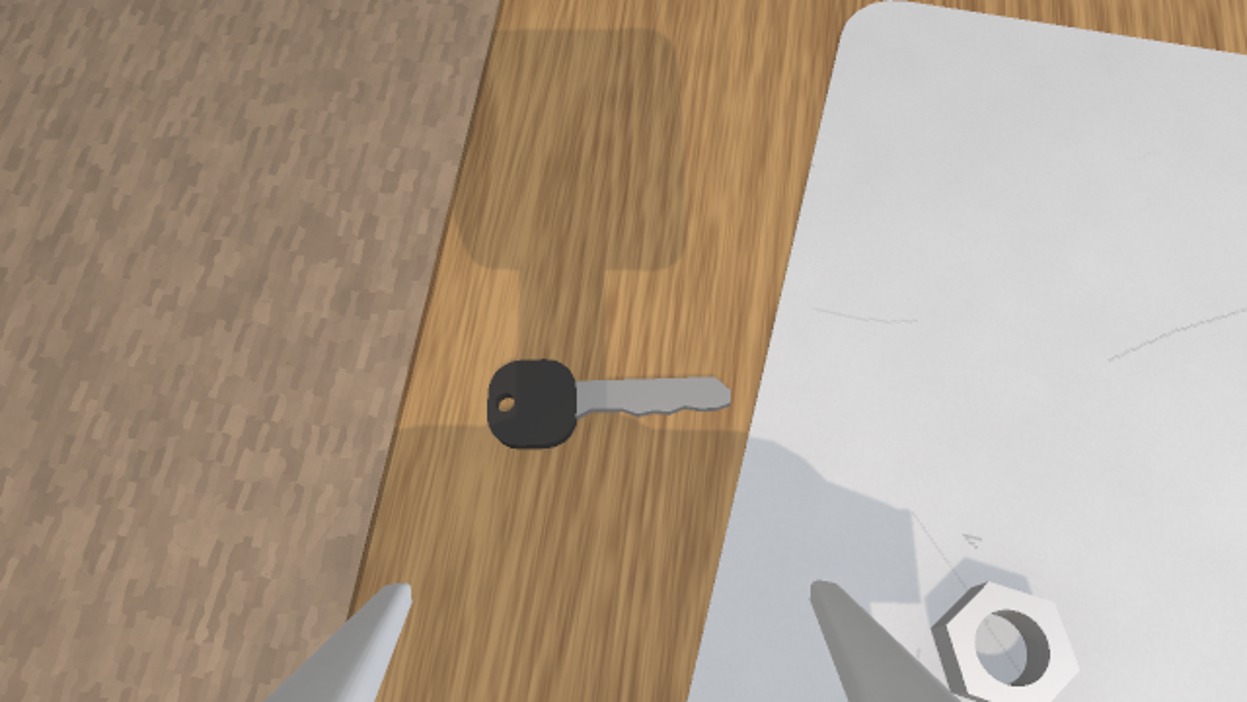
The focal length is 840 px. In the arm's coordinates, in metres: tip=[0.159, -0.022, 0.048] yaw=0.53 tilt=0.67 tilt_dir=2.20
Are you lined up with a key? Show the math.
Key: pixel (571, 400)
Where the gripper would land if lowered straight down: (634, 621)
Error right in the picture ~ -0.011 m
Error up in the picture ~ 0.044 m
Picture right, in the arm's axes = (cos(yaw), sin(yaw)) = (cos(0.53), sin(0.53)) = (0.863, 0.506)
Picture up, in the arm's axes = (-sin(yaw), cos(yaw)) = (-0.506, 0.863)
Move = error right * picture right + error up * picture up = -0.011 * (0.863, 0.506) + 0.044 * (-0.506, 0.863) = (-0.032, 0.032) m
Goal = tip + move = (0.159, -0.022) + (-0.032, 0.032) = (0.127, 0.010) m
Distance to move = sqrt((-0.032)**2 + 0.032**2) = 0.045 m
Lined up (within 0.02 m)? 0.045 >= 0.02, so no
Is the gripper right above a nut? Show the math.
Nut: pixel (1035, 632)
Where the gripper would land if lowered straight down: (634, 621)
Error right in the picture ~ 0.071 m
Error up in the picture ~ -0.003 m
Picture right, in the arm's axes = (cos(yaw), sin(yaw)) = (cos(0.53), sin(0.53)) = (0.863, 0.506)
Picture up, in the arm's axes = (-sin(yaw), cos(yaw)) = (-0.506, 0.863)
Move = error right * picture right + error up * picture up = 0.071 * (0.863, 0.506) + (-0.003) * (-0.506, 0.863) = (0.063, 0.033) m
Goal = tip + move = (0.159, -0.022) + (0.063, 0.033) = (0.222, 0.011) m
Distance to move = sqrt(0.063**2 + 0.033**2) = 0.071 m
Lined up (within 0.02 m)? 0.071 >= 0.02, so no
